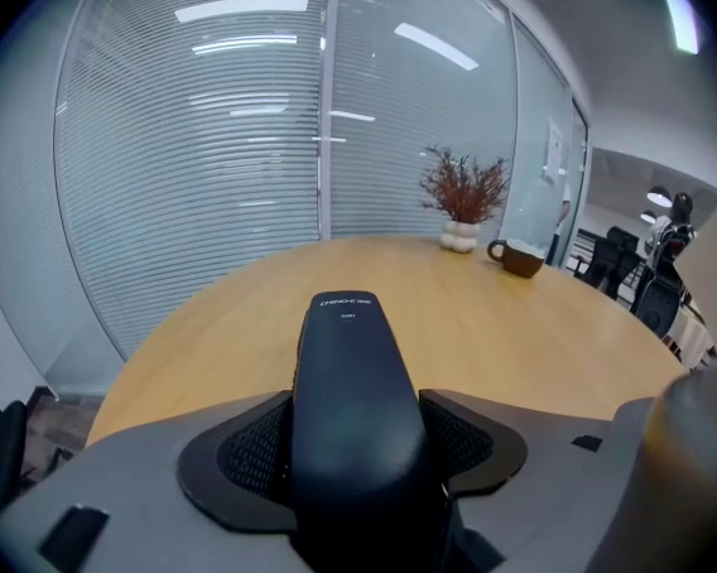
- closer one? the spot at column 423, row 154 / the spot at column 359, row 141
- The spot at column 359, row 141
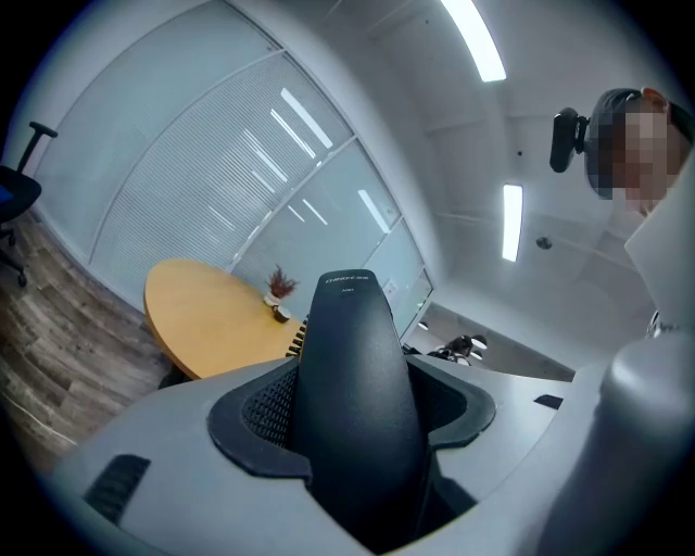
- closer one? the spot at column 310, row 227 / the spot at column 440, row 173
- The spot at column 310, row 227
